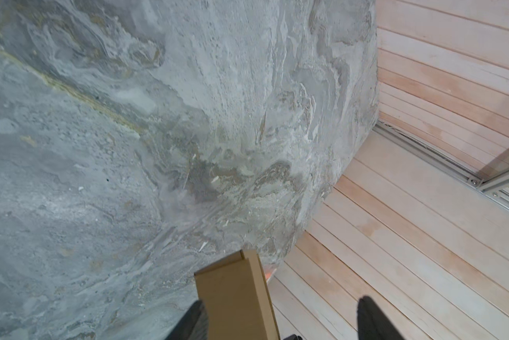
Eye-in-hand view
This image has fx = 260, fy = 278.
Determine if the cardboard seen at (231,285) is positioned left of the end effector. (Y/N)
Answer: Y
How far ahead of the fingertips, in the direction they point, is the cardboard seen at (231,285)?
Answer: 10.0 cm
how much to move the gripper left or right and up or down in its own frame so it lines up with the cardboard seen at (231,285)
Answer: left: 4.6 cm; down: 11.1 cm
